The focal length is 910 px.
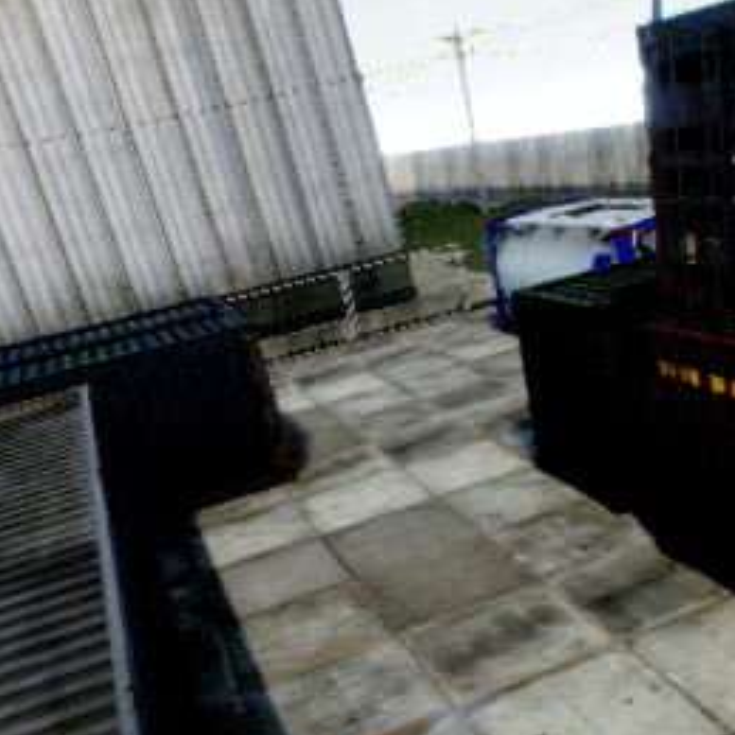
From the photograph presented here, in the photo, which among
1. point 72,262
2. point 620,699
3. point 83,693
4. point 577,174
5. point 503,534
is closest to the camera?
point 83,693

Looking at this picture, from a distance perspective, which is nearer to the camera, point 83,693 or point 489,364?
point 83,693

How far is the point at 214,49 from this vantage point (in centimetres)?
3031

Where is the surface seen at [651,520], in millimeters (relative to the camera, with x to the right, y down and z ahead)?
(4037, 2143, 12395)

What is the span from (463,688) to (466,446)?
8.14 metres

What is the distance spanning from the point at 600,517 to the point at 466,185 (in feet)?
192

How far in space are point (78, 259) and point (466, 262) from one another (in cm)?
1695

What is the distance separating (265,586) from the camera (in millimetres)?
13240

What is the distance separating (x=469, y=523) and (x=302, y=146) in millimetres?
19386

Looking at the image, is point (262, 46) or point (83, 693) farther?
point (262, 46)

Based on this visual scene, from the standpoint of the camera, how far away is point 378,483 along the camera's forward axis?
53.8ft

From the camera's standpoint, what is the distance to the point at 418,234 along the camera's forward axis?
53.3 meters

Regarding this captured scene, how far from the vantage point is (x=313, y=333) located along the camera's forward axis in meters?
29.9

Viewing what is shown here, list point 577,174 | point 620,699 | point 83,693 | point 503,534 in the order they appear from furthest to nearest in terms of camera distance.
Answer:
point 577,174 > point 503,534 > point 620,699 > point 83,693

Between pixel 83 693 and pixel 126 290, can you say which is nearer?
pixel 83 693

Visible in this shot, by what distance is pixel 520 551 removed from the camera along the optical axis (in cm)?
1239

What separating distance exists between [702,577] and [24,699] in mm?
8009

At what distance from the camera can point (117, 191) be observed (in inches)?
1156

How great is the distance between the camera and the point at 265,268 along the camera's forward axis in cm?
3014

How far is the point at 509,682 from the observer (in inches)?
367

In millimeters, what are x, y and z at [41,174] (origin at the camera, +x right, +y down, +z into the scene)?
(-8987, -5026, 28920)

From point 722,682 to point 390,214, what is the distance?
79.4ft

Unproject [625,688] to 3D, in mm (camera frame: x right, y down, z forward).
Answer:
(2670, 3275, 8709)
